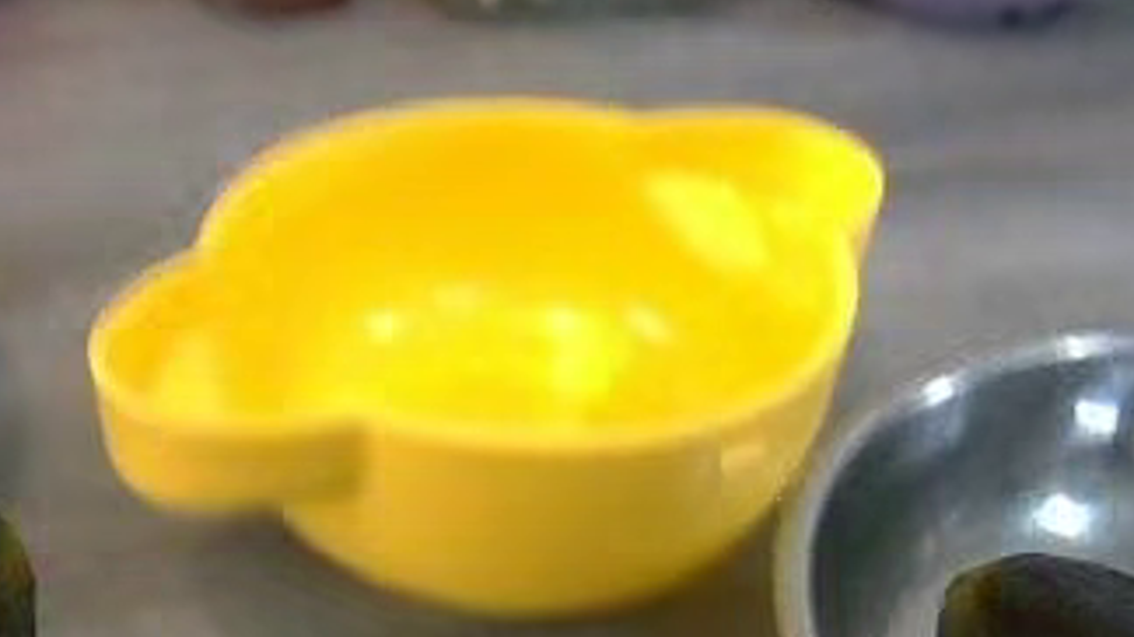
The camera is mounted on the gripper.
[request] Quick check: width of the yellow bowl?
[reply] It's about 11.1cm across.
